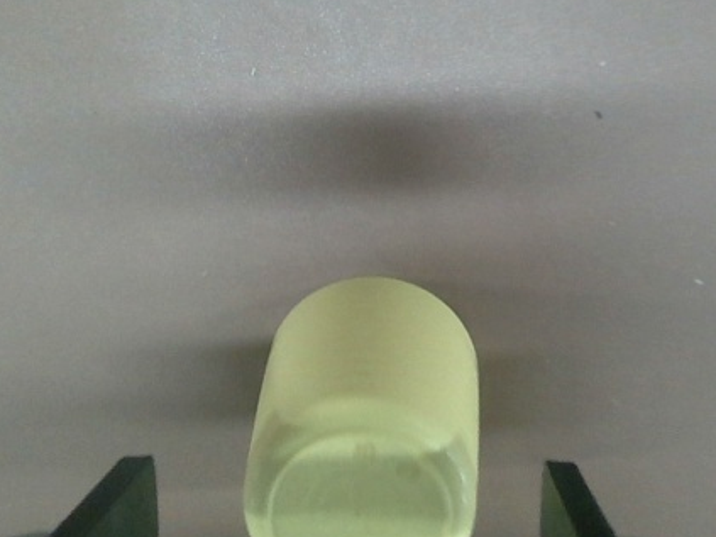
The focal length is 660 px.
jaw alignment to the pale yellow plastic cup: Right by 0.003 m / up by 0.011 m
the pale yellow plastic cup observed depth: 0.148 m
